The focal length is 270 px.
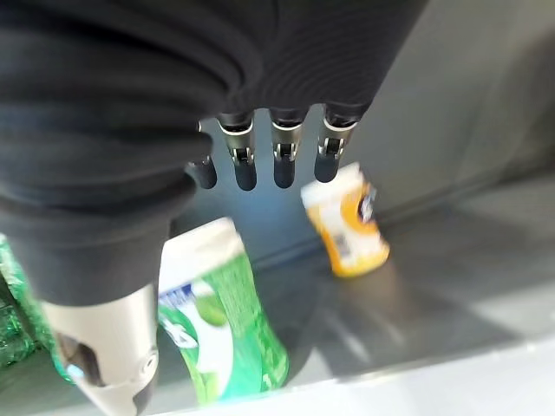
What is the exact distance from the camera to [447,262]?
0.23m

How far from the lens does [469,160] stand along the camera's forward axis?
1.057 ft

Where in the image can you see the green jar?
(220, 320)

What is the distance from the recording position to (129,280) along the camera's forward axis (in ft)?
0.22

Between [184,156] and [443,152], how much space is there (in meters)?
0.36

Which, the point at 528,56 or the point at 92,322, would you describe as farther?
the point at 528,56

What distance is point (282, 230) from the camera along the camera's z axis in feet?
1.29

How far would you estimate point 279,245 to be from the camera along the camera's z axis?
0.40 metres

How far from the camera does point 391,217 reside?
356 millimetres

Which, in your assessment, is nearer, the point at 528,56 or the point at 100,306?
the point at 100,306

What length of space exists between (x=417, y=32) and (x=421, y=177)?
6.31 inches

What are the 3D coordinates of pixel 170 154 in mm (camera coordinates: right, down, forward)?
(-20, -14, 58)

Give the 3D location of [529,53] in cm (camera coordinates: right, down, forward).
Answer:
(28.0, -17.8, 28.5)

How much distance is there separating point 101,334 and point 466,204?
0.38 meters

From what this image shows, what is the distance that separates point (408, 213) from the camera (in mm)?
349

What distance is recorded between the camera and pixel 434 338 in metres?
0.15

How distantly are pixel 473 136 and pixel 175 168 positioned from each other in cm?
37.4

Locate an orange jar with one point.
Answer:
(346, 220)

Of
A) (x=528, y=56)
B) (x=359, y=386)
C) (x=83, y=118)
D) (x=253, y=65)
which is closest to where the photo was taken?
(x=83, y=118)
